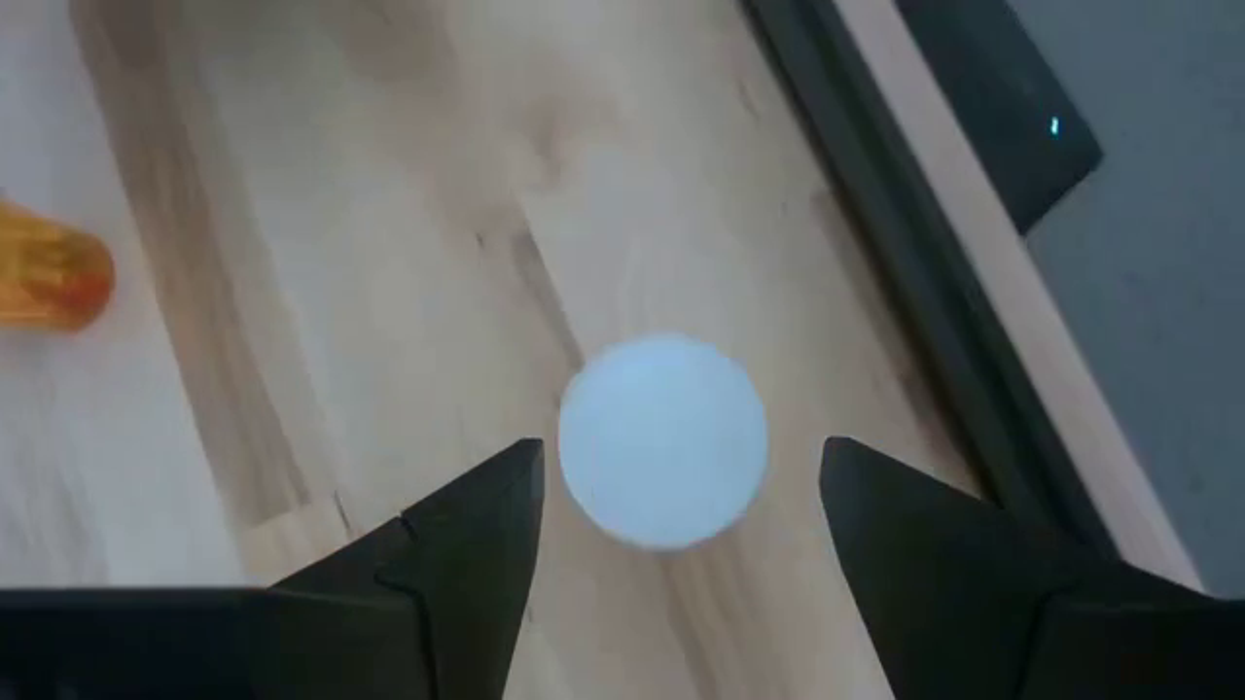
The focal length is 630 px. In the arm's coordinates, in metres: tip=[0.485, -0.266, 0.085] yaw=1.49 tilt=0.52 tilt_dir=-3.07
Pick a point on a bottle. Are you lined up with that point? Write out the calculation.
Bottle: pixel (53, 259)
Going straight down, the gripper lands at: (687, 460)
Error right in the picture ≈ -0.207 m
Error up in the picture ≈ 0.063 m
Picture right, in the arm's axes = (cos(yaw), sin(yaw)) = (cos(1.49), sin(1.49)) = (0.081, 0.997)
Picture up, in the arm's axes = (-sin(yaw), cos(yaw)) = (-0.997, 0.081)
Move = error right × picture right + error up × picture up = -0.207 × (0.081, 0.997) + 0.063 × (-0.997, 0.081) = (-0.080, -0.201) m
Target = tip + move = (0.485, -0.266) + (-0.080, -0.201) = (0.405, -0.467) m
Distance to move = √((-0.080)² + (-0.201)²) = 0.216 m
Lined up (within 0.02 m)? 0.216 ≥ 0.02, so no
